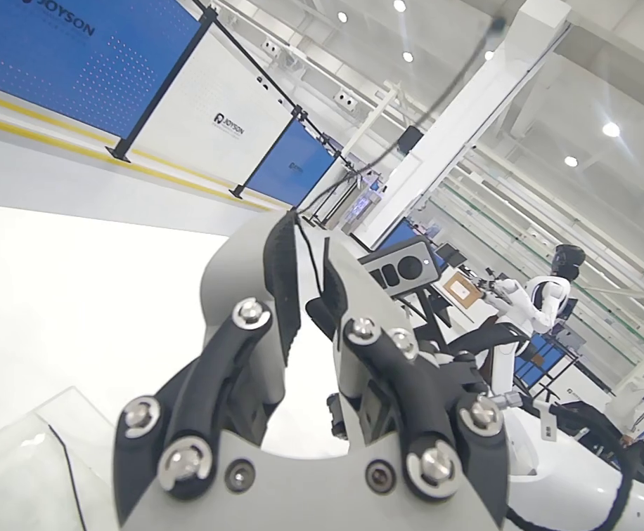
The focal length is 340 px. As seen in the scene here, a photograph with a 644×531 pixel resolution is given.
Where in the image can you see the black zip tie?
[465,73]

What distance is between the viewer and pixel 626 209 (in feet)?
15.978

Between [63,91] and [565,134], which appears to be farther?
[565,134]

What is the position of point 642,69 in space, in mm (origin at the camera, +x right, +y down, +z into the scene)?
(3554, -2142, 3366)

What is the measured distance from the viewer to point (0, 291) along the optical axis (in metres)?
0.275

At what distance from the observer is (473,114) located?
14.044 ft

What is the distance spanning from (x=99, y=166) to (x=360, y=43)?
5.104 meters

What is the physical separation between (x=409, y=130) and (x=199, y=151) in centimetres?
341.6

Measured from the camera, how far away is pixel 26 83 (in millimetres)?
1510

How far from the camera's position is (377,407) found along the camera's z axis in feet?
0.275

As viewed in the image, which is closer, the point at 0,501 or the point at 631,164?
the point at 0,501

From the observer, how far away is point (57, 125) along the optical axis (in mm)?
1806

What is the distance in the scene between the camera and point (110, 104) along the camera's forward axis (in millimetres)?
1902

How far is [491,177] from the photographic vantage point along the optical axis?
18.599 ft

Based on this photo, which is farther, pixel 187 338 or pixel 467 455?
pixel 187 338

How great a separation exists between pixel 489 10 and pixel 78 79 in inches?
196.92

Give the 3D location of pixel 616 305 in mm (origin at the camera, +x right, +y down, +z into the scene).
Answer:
(4816, 677, 5476)

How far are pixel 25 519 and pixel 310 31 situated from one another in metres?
6.594
